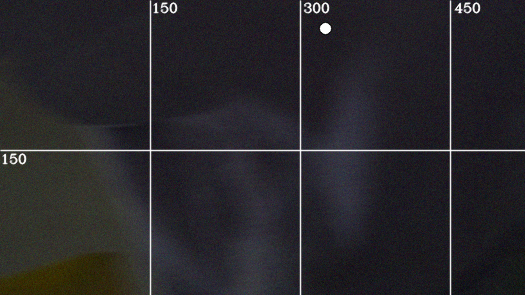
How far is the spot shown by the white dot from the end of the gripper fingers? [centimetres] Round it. The fingertips are 7 centimetres from the spot shown by the white dot.
